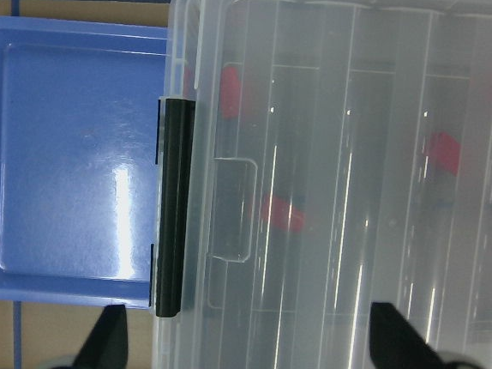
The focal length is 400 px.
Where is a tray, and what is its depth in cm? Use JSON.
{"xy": [72, 172], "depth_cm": 49.0}
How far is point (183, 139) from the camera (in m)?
0.318
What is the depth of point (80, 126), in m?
0.487
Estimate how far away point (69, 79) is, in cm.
48.3
